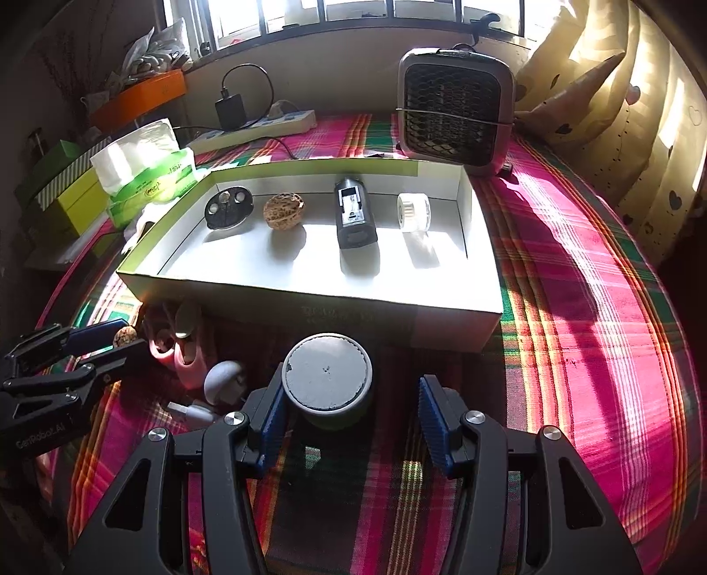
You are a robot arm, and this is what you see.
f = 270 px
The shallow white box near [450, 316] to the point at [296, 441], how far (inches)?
3.4
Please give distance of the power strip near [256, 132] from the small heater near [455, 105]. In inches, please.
13.2
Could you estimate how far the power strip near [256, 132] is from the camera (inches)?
15.0
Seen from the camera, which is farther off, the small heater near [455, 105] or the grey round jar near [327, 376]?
small heater
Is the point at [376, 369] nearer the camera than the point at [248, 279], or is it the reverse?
point at [376, 369]
